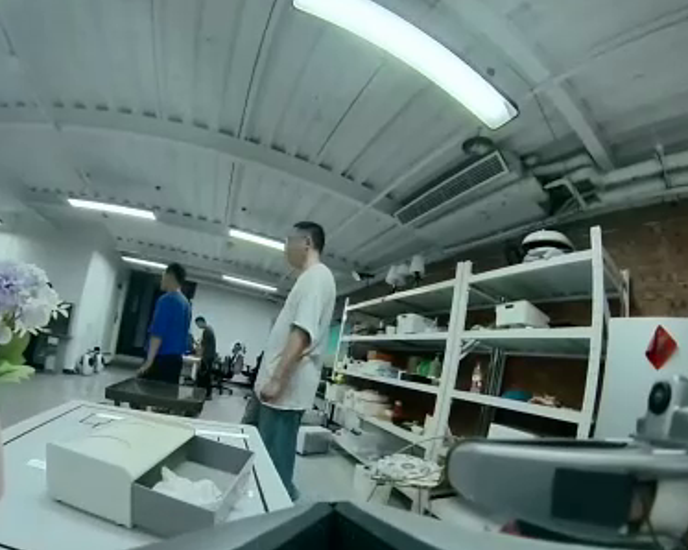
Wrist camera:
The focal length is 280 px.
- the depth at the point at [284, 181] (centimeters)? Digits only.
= 297
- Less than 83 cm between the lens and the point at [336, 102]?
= nope
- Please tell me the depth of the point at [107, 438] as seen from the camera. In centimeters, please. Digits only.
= 28
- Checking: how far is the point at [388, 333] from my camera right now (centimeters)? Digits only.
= 265
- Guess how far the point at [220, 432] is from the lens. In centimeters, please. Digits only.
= 64
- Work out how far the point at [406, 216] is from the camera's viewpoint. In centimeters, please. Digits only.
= 272
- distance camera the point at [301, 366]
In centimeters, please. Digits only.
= 128
